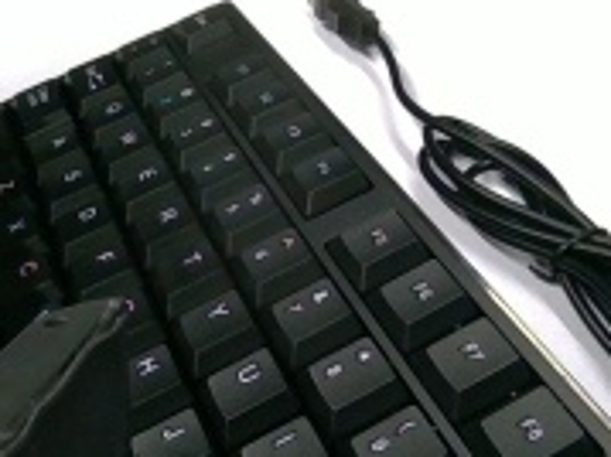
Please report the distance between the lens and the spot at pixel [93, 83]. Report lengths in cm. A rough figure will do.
Looks like 24 cm.

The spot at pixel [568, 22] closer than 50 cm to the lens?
Yep

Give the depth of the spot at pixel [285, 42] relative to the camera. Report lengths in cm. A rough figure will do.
Approximately 28 cm.

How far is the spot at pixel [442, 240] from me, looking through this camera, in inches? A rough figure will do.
About 7 in from the camera.

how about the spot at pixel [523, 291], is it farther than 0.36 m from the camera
Nope

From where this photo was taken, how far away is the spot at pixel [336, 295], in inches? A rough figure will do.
Roughly 6 in.

